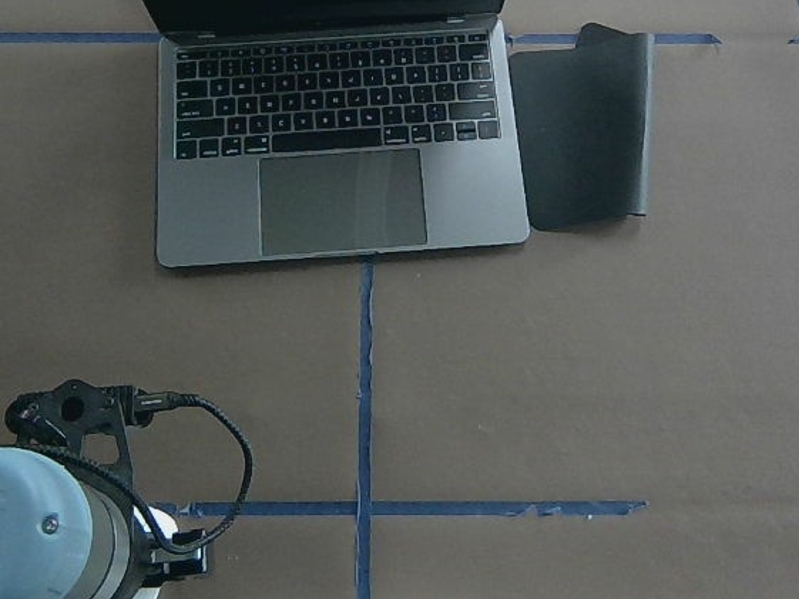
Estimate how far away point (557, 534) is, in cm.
75.3
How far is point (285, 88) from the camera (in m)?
0.866
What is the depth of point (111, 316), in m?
0.806
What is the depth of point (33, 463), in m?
0.444
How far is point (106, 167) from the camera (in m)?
0.856
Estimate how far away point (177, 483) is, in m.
0.762
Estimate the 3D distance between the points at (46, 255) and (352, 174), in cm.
26.2
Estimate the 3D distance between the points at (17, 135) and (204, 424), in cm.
30.0
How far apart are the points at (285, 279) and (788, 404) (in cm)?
41.4
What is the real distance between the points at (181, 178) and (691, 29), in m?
0.473
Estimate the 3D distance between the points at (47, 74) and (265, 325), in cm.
30.5
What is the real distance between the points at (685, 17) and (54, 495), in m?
0.683
